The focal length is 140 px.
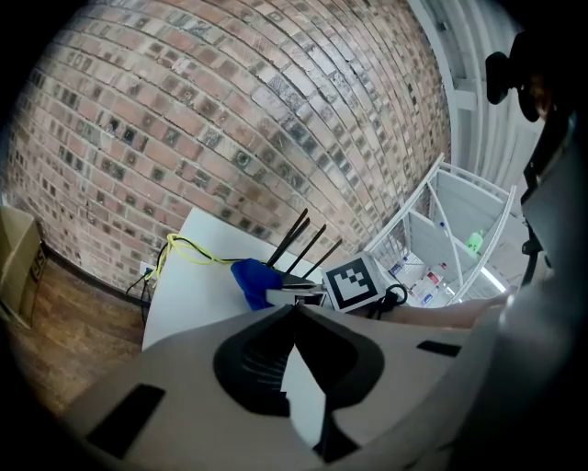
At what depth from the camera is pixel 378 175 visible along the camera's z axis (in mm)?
619

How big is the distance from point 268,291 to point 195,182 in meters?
0.398

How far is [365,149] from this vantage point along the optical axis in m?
0.512

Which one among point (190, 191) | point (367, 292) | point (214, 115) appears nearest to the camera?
point (367, 292)

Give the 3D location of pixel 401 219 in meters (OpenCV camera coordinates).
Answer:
(0.902, -0.114, 0.967)

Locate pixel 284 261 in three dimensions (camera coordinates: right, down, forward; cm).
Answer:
(-3.6, 12.2, 58.2)

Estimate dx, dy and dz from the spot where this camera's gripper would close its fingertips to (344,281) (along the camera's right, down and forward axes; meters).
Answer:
(0.058, 0.009, 0.057)

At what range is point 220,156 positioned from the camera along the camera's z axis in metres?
0.361

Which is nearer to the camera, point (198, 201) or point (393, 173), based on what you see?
point (198, 201)

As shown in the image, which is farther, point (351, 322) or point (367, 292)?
point (367, 292)

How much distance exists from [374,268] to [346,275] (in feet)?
0.124

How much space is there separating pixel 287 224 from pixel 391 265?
5.299 feet

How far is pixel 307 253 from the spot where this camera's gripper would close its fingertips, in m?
0.639

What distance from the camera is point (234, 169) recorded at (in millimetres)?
398

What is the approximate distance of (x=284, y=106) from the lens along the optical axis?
337 millimetres

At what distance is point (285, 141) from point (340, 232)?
0.539 metres

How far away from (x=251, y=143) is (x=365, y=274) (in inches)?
17.60

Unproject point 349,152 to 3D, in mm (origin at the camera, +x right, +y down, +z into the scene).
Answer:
(233, -332, 497)

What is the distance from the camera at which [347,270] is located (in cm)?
17.0

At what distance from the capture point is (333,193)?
0.586 metres

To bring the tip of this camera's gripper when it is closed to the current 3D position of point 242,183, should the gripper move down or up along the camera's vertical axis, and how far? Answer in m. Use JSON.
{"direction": "up", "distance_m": 0.219}

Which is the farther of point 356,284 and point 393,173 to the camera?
point 393,173

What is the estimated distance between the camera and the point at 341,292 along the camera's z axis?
0.163 meters

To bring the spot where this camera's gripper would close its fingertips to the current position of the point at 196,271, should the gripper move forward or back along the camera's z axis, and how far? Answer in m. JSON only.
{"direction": "forward", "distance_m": 0.137}

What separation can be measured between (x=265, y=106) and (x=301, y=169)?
0.241 m

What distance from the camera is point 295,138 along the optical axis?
407 mm

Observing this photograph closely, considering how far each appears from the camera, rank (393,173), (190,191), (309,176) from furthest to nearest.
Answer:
(393,173)
(309,176)
(190,191)
